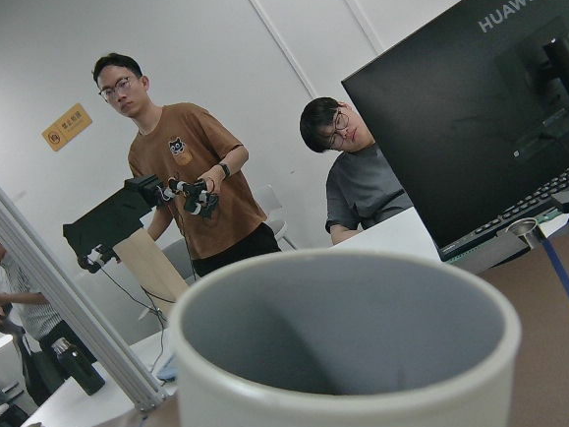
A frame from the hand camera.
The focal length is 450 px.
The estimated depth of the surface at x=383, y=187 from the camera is 161 cm.
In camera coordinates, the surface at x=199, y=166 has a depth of 200 cm.
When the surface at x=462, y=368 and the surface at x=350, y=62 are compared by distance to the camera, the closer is the surface at x=462, y=368.
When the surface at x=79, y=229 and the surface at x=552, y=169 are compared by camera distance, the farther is the surface at x=79, y=229.
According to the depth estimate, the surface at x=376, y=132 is 68 cm from the camera.
